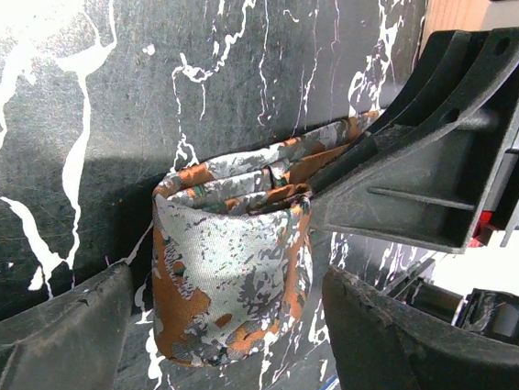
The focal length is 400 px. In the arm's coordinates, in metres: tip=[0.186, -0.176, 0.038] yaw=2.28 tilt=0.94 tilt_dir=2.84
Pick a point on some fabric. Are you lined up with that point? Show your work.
Fabric: at (231, 206)
Where the gripper would land if lowered vertically: (224, 271)
Gap right in the image ≈ 0.024 m
Gap up in the image ≈ 0.015 m
Image right, in the arm's axes = (cos(yaw), sin(yaw)) = (cos(2.28), sin(2.28)) = (-0.651, 0.759)
Image up, in the arm's axes = (-sin(yaw), cos(yaw)) = (-0.759, -0.651)
Move = gap right * image right + gap up * image up = 0.024 * (-0.651, 0.759) + 0.015 * (-0.759, -0.651) = (-0.027, 0.008) m
Goal = tip + move = (0.186, -0.176) + (-0.027, 0.008) = (0.159, -0.168) m
Distance to move = sqrt((-0.027)^2 + 0.008^2) = 0.028 m
Lined up (within 0.02 m)? 0.028 >= 0.02, so no
